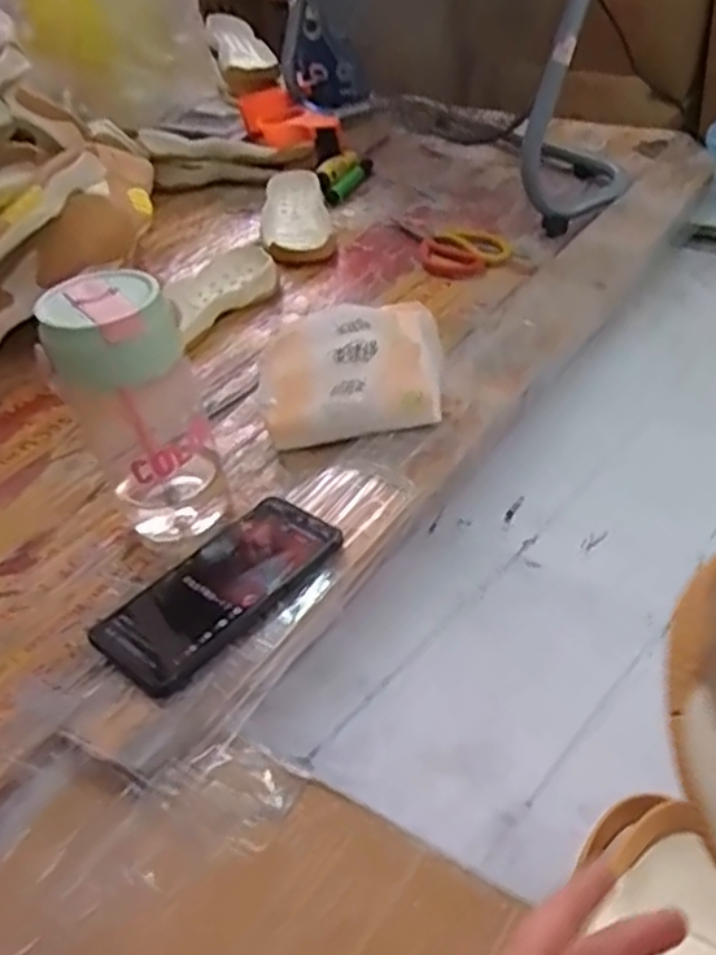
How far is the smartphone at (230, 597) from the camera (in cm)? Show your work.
Opposite edges: (119, 671), (320, 518)
Real span across the view: about 17.4 cm
Span in pixels = sqrt((320 - 119)^2 + (671 - 518)^2) = 253 px
Focal length: about 800 px
Depth = focal length * real span / span in pixels = 800 * 17.4 / 253 = 55.0 cm
